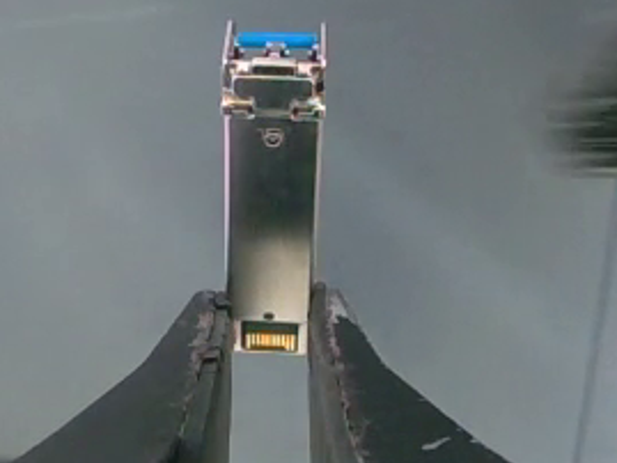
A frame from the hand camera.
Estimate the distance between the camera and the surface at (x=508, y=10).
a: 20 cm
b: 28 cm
b: 28 cm
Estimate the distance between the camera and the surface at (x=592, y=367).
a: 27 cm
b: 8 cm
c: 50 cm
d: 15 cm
a: 27 cm
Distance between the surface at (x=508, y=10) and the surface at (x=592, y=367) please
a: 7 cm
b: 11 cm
b: 11 cm
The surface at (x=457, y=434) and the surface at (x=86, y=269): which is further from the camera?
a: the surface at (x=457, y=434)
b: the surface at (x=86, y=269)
b: the surface at (x=86, y=269)
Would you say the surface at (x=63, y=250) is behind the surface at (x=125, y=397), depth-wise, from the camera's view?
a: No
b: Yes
b: Yes
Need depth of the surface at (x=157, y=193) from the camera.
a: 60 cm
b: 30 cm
b: 30 cm
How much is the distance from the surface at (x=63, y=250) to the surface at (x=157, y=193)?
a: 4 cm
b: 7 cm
a: 4 cm
